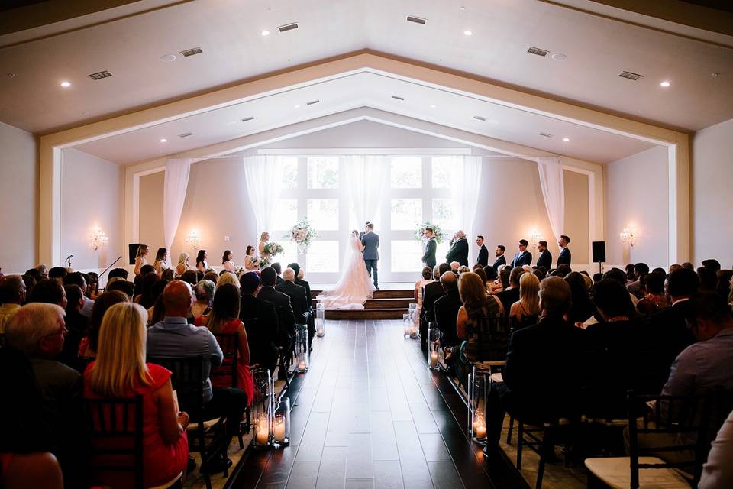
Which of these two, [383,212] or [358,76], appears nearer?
[358,76]

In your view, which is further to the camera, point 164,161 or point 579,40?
point 164,161

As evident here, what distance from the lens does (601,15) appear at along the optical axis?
260 inches

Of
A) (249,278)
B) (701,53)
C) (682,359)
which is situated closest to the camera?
(682,359)

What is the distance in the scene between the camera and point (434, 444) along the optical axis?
381 cm

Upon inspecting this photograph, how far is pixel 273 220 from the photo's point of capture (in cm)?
1478

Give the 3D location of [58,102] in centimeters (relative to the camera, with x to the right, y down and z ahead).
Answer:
(-513, -236, 859)

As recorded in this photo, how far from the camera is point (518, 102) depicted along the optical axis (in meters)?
10.2

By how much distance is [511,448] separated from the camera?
3738 millimetres

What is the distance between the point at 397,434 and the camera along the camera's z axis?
4.02 m

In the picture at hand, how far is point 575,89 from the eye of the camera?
9312 millimetres

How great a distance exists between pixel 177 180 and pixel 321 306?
6808 mm

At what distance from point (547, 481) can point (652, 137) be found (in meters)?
8.78

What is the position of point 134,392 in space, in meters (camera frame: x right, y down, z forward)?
(-0.93, 0.59, 2.07)

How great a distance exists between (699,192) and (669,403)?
8.97 m

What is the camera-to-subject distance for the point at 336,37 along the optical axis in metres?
9.45

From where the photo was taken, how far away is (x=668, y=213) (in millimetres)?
10391

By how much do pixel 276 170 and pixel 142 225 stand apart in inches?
153

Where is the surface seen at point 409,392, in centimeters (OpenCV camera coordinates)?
(43, 149, 519)

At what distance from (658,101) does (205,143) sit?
34.0 ft

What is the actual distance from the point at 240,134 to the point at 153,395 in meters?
12.4

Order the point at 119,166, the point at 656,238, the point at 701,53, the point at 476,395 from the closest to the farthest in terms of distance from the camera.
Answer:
the point at 476,395 → the point at 701,53 → the point at 656,238 → the point at 119,166
